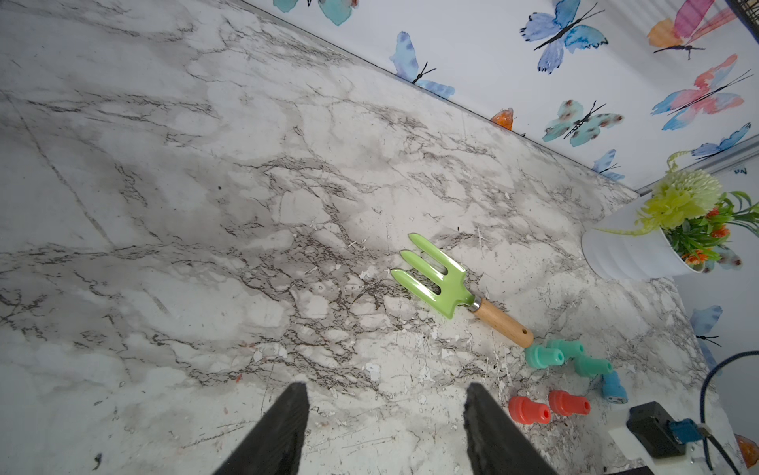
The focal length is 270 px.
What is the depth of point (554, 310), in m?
0.401
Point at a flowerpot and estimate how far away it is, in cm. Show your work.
Position in the image: (620, 256)
Edges: (606, 279), (664, 234)
Apparent size = sqrt((664 - 606)**2 + (279 - 234)**2) = 73 px
Physical size ~ 11.3 cm
Distance = focal length * physical size / apparent size = 270 * 11.3 / 73 = 41.8 cm
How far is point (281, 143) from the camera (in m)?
0.298
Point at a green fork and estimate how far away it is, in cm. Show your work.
Position in the image: (454, 295)
Edges: (400, 251), (525, 347)
Apparent size = sqrt((525 - 400)**2 + (347 - 251)**2) = 158 px
Physical size ~ 18.9 cm
Distance = focal length * physical size / apparent size = 270 * 18.9 / 158 = 32.3 cm
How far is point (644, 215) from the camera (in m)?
0.354
